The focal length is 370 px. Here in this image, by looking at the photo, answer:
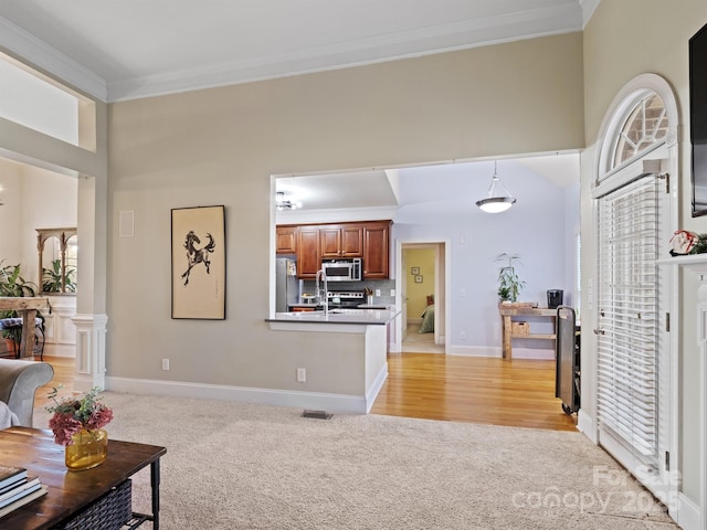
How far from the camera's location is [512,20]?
3.11 m

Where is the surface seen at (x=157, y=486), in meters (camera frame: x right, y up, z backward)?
(-0.89, -1.00, -1.69)

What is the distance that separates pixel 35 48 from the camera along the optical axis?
11.1 ft

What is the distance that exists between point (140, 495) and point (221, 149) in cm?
303

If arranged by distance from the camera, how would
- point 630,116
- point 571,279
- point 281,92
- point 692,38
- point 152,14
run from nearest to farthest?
point 692,38 → point 630,116 → point 152,14 → point 281,92 → point 571,279

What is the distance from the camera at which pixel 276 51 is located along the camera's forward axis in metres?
3.59

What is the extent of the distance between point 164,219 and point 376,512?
3.45m

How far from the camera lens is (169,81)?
396 cm

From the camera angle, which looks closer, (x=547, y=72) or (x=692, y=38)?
(x=692, y=38)

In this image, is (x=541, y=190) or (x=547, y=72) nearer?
(x=547, y=72)

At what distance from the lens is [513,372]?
198 inches

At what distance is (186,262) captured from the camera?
3877 mm

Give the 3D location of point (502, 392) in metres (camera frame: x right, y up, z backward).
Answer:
(1.64, -1.41, -4.11)

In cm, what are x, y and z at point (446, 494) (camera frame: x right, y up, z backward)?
(53, -129, -210)

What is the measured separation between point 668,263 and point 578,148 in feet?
5.41

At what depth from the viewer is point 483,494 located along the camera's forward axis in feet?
6.88

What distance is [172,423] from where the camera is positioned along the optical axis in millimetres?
3125

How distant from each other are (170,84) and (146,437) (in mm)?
3453

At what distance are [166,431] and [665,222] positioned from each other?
3.67 m

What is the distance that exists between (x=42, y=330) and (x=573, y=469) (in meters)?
7.44

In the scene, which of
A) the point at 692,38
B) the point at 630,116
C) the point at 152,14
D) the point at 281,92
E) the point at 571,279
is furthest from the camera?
the point at 571,279

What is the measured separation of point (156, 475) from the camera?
170 centimetres

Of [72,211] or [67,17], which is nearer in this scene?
[67,17]
